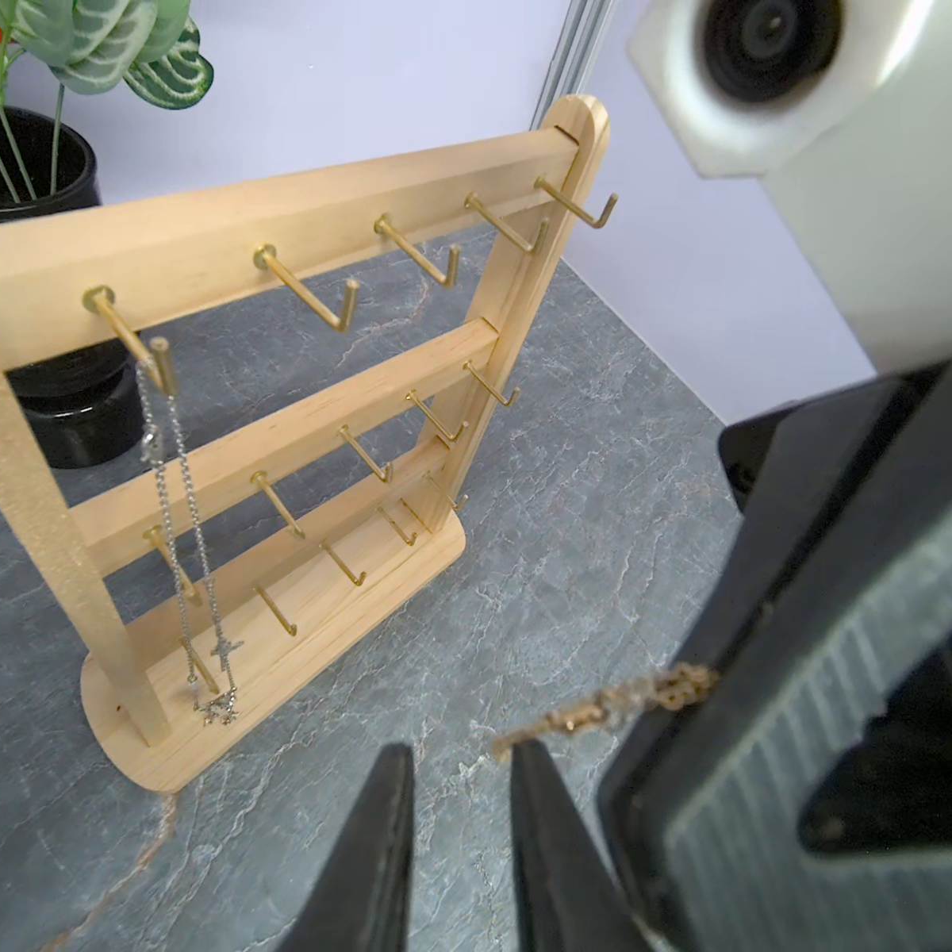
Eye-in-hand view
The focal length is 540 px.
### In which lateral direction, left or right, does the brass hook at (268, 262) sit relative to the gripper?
Left for the brass hook at (268, 262).

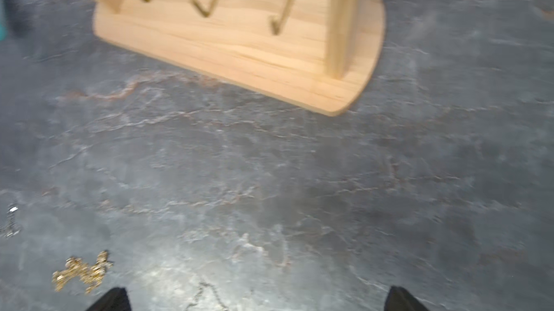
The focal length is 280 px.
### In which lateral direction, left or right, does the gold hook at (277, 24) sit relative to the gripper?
Right for the gold hook at (277, 24).

